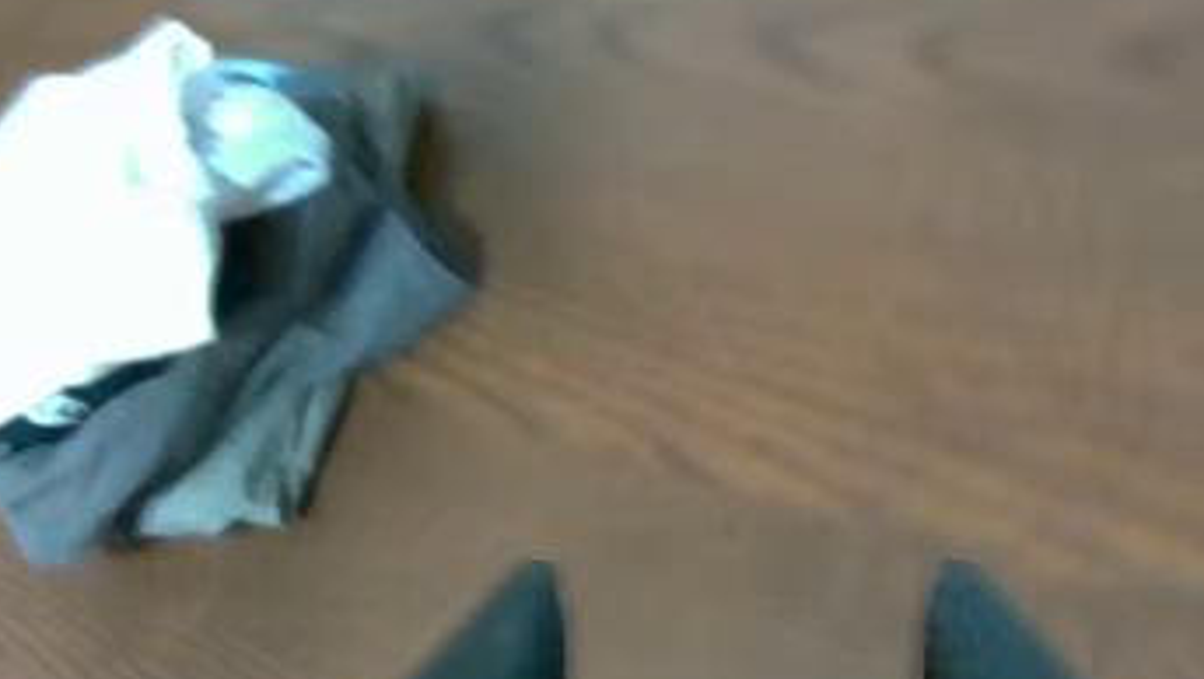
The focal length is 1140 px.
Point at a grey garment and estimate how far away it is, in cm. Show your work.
Pixel: (348, 274)
Edges: (73, 562), (412, 139)
Apparent size = sqrt((412 - 73)^2 + (562 - 139)^2) = 542 px
Physical size: about 28.2 cm
Depth = focal length * physical size / apparent size = 1140 * 28.2 / 542 = 59.3 cm
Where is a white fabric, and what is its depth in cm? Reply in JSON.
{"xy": [61, 292], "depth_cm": 51.8}
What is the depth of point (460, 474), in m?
0.54
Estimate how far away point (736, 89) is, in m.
0.61
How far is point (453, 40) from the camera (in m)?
0.73
